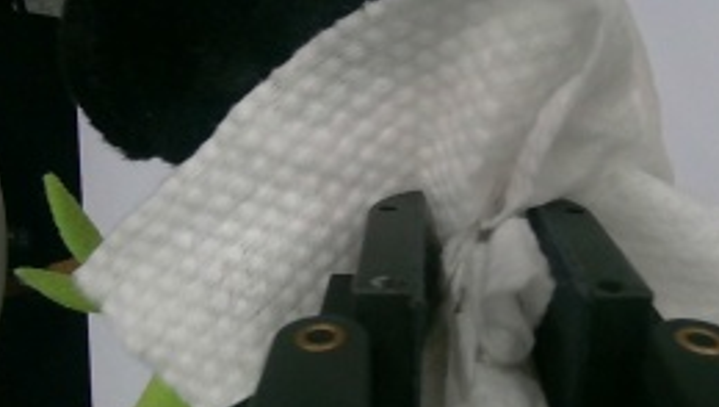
* **real distance the spot at pixel x=117, y=353 to the white textured wipe @ x=383, y=128:** 17.6 cm.
* **depth to the white textured wipe @ x=383, y=128:** 9.7 cm.
* **depth at the spot at pixel x=117, y=353:** 23.1 cm.
* **closer to camera (the spot at pixel x=322, y=48 vs the spot at pixel x=98, y=125):** The spot at pixel x=322, y=48.
* **depth reading for the spot at pixel x=598, y=380:** 7.1 cm.
* **d(the spot at pixel x=521, y=17, the spot at pixel x=598, y=380):** 5.5 cm.
* **depth to the spot at pixel x=631, y=214:** 9.6 cm.
